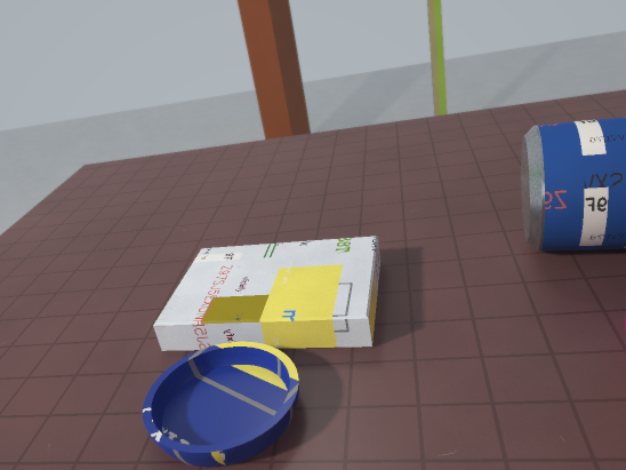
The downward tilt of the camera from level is 26 deg.
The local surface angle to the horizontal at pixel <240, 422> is 0 deg.
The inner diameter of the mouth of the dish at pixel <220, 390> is 5 cm.
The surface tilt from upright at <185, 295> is 90 deg.
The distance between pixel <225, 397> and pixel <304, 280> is 6 cm.
